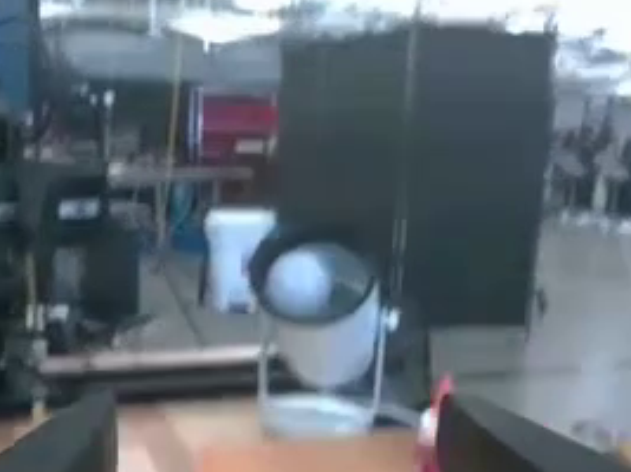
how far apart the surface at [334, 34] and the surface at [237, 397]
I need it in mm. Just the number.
3661
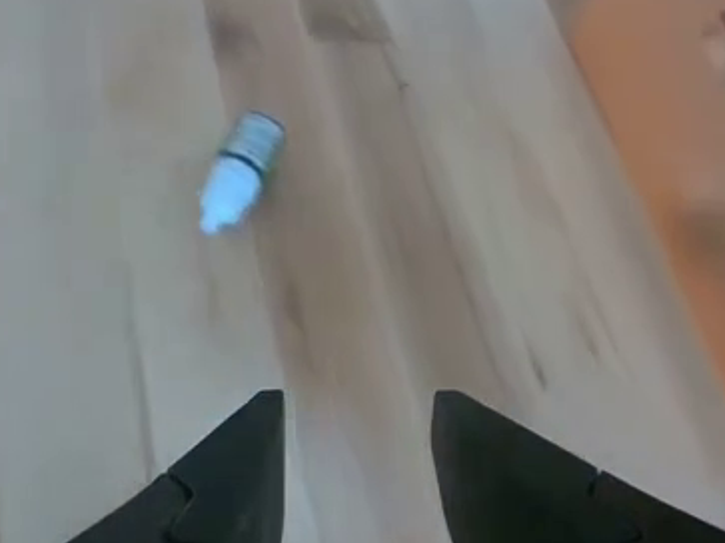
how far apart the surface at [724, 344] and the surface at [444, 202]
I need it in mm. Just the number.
120
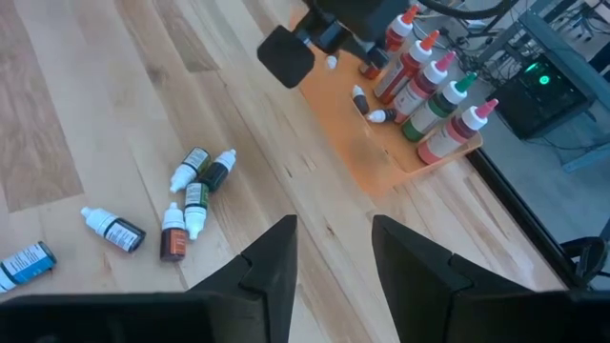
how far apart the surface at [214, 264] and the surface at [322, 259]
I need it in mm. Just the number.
103
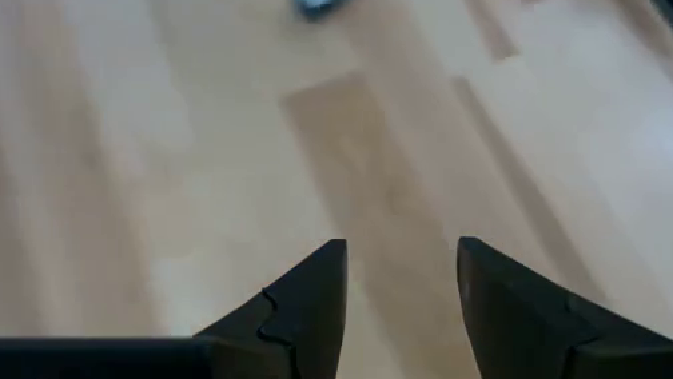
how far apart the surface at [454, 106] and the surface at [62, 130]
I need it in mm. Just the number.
201
